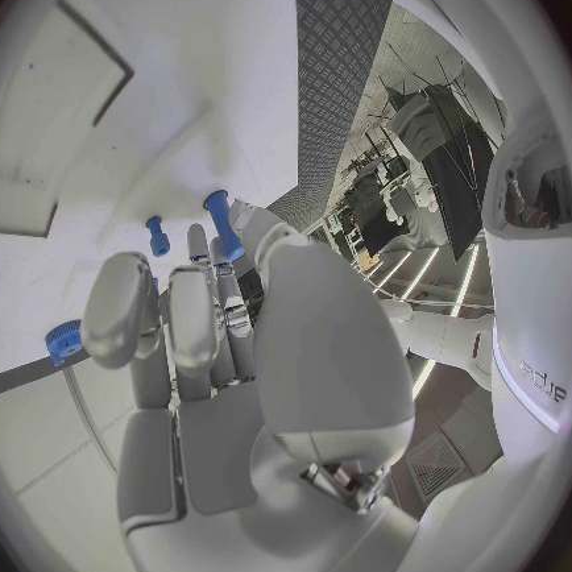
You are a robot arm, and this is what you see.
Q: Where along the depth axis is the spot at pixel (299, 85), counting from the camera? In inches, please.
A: 3.3 in
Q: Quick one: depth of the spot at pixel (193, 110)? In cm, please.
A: 5.8 cm
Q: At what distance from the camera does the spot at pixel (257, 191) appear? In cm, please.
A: 16.7 cm
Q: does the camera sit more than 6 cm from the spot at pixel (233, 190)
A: Yes
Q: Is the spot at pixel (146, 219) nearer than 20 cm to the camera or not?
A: Yes
